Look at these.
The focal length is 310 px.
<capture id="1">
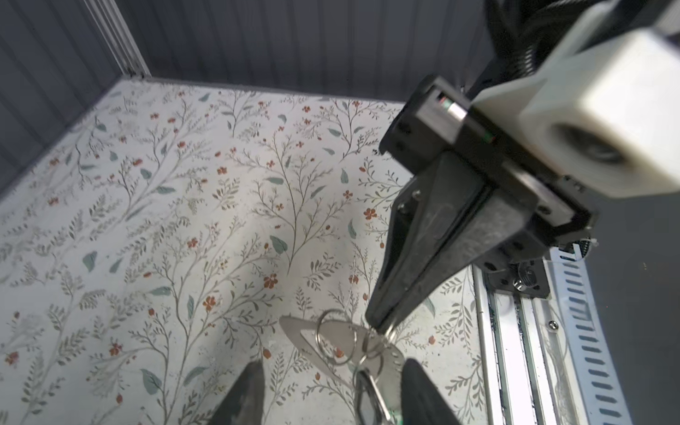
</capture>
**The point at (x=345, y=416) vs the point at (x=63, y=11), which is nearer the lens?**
The point at (x=345, y=416)

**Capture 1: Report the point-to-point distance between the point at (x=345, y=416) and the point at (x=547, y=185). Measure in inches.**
Roughly 10.8 inches

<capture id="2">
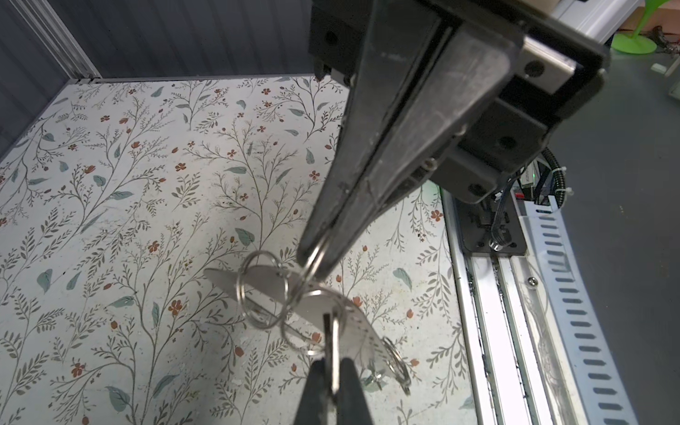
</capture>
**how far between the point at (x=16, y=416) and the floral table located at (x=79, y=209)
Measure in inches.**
Roughly 9.4 inches

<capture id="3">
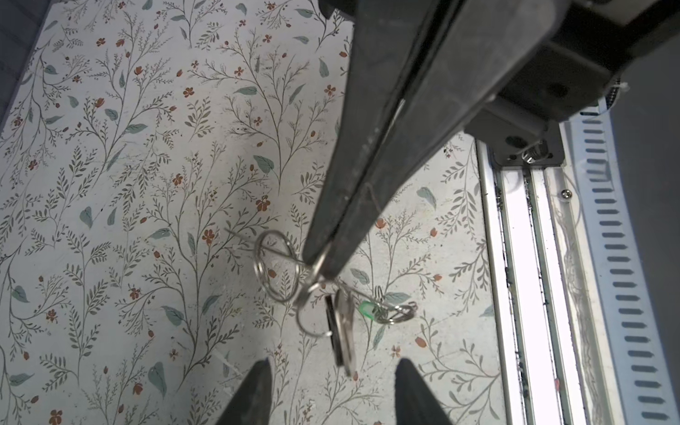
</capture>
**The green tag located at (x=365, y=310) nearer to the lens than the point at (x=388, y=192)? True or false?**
False

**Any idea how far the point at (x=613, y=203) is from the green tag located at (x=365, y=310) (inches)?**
Roughly 10.6 inches

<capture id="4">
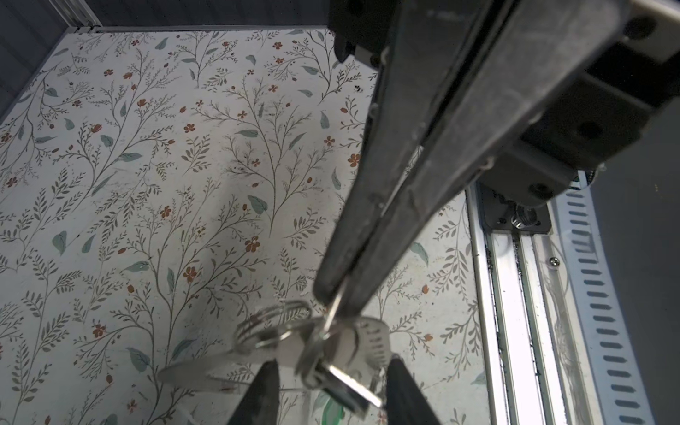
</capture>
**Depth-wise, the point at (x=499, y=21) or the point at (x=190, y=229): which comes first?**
The point at (x=499, y=21)

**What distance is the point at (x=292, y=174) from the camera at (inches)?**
Roughly 15.9 inches

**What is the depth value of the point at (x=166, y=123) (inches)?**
Roughly 17.8 inches

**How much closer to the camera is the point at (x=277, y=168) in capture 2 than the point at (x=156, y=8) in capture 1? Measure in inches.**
6.0 inches

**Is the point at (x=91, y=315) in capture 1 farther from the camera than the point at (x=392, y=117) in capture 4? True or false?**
True

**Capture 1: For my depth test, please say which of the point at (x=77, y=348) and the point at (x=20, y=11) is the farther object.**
The point at (x=20, y=11)

